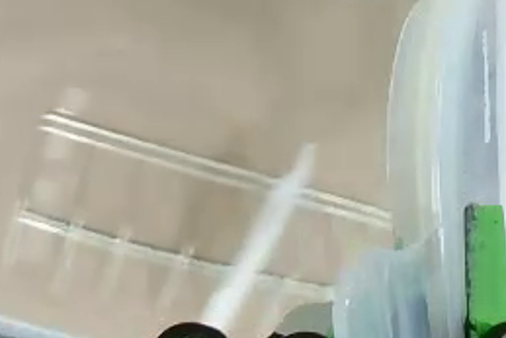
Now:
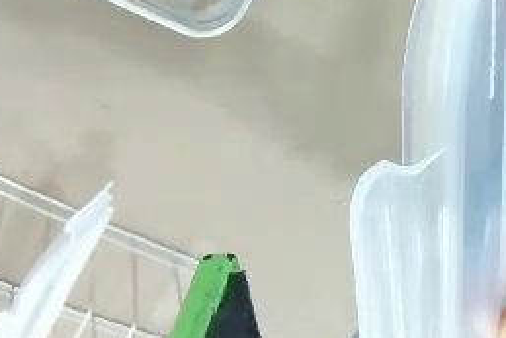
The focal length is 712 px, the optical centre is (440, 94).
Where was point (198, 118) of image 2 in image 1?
[384, 72]
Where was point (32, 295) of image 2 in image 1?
[254, 270]
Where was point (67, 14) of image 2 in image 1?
out of view
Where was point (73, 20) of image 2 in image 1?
out of view
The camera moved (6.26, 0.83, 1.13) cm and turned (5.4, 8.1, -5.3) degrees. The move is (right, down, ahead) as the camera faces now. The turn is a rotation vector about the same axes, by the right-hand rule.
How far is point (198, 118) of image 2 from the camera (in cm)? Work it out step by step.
Same point in image 1: (384, 72)
Lens distortion: too large to triangulate
Estimated depth ≈ 50.7 cm
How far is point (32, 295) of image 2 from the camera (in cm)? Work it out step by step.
Same point in image 1: (254, 270)
Lens distortion: too large to triangulate
Estimated depth ≈ 35.0 cm
